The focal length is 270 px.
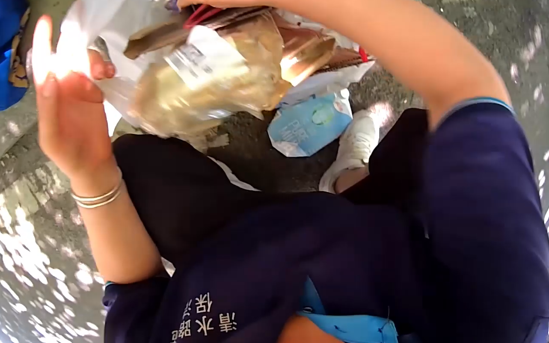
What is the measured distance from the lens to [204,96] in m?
0.15

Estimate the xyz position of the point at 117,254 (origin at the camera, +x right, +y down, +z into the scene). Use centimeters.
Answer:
(-18.5, 10.2, 26.3)

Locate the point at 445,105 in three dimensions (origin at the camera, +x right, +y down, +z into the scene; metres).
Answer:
(0.145, -0.053, 0.184)

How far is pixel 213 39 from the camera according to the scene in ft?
0.52

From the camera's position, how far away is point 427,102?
189 millimetres

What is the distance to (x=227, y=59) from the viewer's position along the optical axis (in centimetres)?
15.0

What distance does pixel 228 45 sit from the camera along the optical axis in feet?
0.51

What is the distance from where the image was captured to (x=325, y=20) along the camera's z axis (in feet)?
0.65

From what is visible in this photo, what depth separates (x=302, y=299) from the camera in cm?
20.9

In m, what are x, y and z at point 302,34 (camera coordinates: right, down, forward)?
(0.030, -0.153, 0.268)

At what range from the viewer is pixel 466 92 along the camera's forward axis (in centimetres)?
17.7

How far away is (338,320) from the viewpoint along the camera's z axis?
16.1 cm
